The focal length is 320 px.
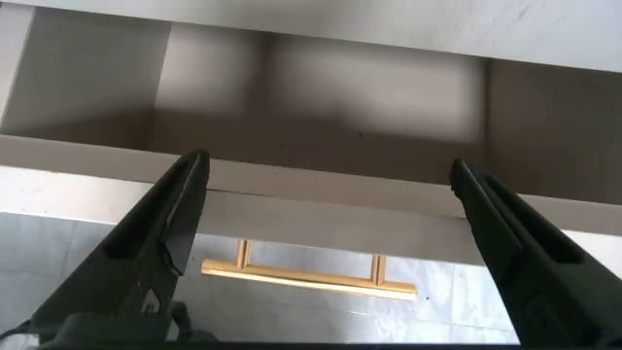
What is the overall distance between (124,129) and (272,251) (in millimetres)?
441

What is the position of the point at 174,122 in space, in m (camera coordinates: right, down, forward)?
(-0.127, -0.048, 0.300)

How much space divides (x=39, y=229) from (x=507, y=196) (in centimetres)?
77.6

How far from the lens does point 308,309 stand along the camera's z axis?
1.959 feet

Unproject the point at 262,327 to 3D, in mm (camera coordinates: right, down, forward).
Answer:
(-87, 289, 598)

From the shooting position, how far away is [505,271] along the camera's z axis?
93mm

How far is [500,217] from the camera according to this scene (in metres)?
0.099

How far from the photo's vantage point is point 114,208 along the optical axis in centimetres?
13.1

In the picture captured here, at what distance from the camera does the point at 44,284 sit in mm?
599

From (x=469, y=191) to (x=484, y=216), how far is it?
0.013 m

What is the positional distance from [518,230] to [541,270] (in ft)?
0.045

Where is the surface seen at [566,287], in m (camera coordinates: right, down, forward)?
(0.059, 0.026, 0.073)

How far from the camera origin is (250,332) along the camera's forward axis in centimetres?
59.7

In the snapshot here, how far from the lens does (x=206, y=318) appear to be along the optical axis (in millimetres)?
607

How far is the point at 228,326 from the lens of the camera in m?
0.598

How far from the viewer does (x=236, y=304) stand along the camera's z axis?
1.964ft
